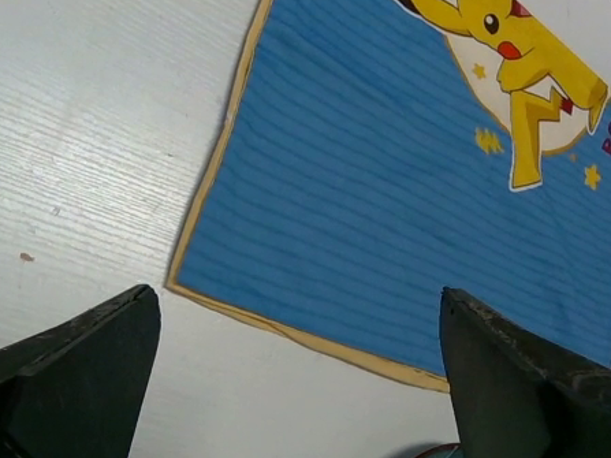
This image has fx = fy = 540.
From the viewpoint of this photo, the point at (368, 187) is 16.2 inches away.
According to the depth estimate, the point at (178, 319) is 13.1 inches from the camera.
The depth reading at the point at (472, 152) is 18.7 inches.
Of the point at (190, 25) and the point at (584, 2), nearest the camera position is the point at (190, 25).
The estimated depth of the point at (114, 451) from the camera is 4.6 inches.
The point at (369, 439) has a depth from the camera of 15.8 inches.
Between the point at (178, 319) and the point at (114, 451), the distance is 8.6 inches.
